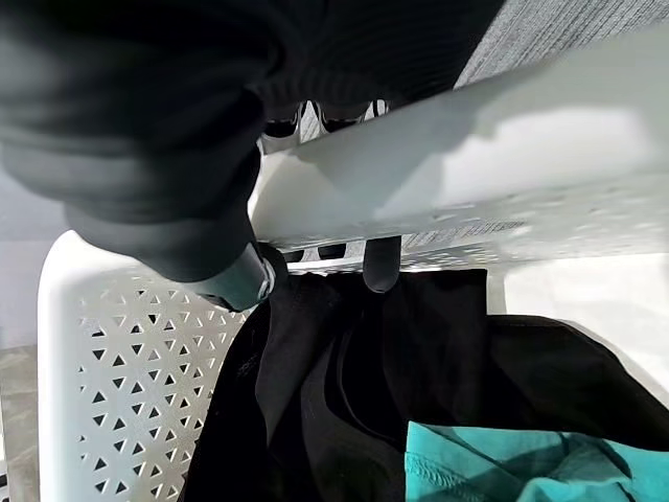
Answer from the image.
Camera distance of the spot at (111, 320) (centimetres)?
Answer: 16.1
Is the spot at (456, 395) in excess of 10 centimetres from the lens?
Answer: yes
What is the depth value of the spot at (275, 178) (centimetres)?
Answer: 9.0
Which of these two is further from the camera: the spot at (162, 463), the spot at (45, 339)?
Answer: spot at (162, 463)
From the camera's point of view, is the spot at (157, 384) more than 24 centimetres away?
Answer: no
What's the camera's distance to the spot at (161, 385) (centimetres)?
Answer: 18.3
